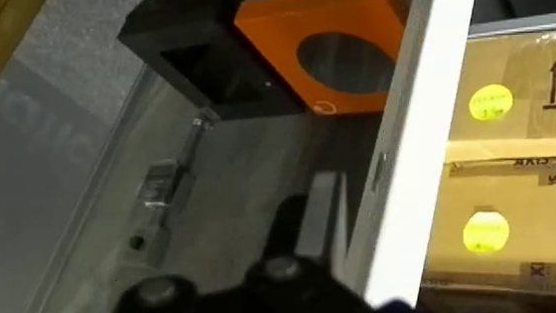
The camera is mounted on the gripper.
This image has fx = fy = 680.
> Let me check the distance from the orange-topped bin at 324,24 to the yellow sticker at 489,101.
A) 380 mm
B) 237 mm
A
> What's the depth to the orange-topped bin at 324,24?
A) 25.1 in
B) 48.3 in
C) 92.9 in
B
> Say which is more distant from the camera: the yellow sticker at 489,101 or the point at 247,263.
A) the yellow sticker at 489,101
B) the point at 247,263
B
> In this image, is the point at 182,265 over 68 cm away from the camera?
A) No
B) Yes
B
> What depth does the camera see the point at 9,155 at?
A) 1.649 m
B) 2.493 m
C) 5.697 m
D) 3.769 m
A
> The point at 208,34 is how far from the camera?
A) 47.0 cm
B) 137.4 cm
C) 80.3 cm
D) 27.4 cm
B
